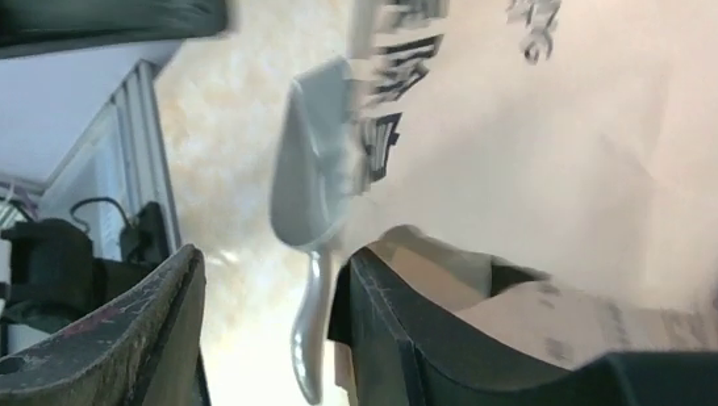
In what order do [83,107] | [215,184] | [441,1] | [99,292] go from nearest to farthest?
[441,1] < [99,292] < [215,184] < [83,107]

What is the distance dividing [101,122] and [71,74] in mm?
74

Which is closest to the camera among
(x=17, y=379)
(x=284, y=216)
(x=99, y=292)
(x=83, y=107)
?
(x=17, y=379)

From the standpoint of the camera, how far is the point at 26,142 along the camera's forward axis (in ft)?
2.369

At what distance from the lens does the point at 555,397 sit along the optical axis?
44 mm

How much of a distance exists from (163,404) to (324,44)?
1.343ft

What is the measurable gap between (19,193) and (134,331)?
819 millimetres

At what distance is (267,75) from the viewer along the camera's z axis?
1.672 feet

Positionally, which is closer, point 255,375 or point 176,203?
point 255,375

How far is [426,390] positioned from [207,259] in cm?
46.1

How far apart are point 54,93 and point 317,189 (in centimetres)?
45.5

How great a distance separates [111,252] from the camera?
0.614m

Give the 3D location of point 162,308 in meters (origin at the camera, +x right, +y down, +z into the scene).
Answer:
(-0.035, 0.019, 0.099)

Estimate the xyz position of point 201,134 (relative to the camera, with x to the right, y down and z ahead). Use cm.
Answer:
(-15.9, -6.9, 55.8)

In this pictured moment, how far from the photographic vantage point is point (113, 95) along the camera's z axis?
711mm

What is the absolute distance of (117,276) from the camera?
49.4 cm

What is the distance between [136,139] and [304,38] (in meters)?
0.274

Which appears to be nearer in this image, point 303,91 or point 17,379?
point 17,379

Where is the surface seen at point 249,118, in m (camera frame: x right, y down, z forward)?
(-0.102, -0.077, 0.513)

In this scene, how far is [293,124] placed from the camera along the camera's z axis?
42.9 centimetres

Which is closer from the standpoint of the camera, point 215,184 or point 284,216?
point 284,216

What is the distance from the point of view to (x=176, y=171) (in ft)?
1.889

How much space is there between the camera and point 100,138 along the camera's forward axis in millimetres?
707
